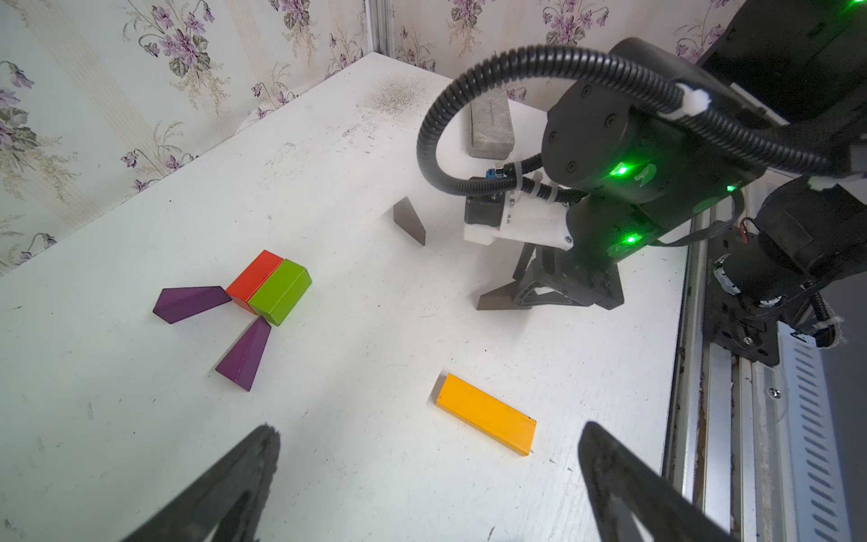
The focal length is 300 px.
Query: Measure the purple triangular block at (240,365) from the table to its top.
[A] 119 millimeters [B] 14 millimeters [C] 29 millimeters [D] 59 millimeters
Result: [C]
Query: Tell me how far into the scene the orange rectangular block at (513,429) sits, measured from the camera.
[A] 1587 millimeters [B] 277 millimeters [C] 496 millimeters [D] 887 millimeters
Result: [B]
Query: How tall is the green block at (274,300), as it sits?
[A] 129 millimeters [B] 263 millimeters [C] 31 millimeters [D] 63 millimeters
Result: [C]
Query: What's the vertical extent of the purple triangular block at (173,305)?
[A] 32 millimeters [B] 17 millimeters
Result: [A]
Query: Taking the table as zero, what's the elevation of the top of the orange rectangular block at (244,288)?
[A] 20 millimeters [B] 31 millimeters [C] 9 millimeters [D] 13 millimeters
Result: [B]
